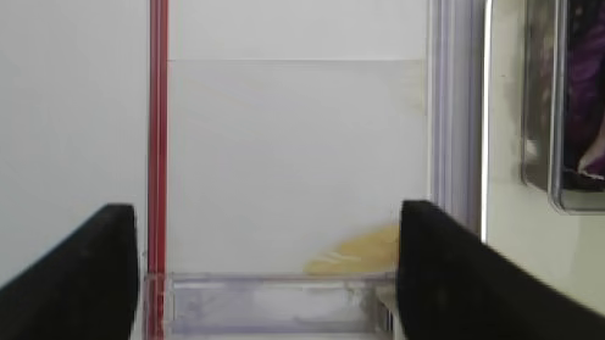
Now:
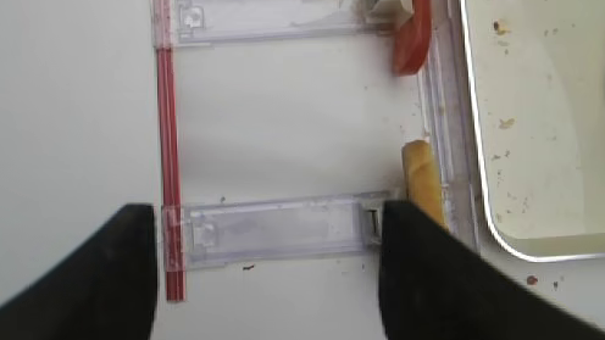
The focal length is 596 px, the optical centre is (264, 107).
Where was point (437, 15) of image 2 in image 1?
hidden
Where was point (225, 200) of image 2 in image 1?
out of view
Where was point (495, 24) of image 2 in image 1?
hidden
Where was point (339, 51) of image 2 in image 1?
out of view
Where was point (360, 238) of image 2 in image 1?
out of view
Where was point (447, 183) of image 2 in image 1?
out of view
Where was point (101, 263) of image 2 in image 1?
on the gripper
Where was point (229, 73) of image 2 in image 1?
out of view
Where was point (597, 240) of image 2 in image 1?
out of view
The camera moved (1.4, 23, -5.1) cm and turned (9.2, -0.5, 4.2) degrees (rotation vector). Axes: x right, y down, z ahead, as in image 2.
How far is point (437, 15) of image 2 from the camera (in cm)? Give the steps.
In image 1: hidden, so can't triangulate
Estimated depth ≈ 37.8 cm
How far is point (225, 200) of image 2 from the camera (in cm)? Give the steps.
In image 1: out of view, so can't triangulate
Estimated depth ≈ 36.5 cm
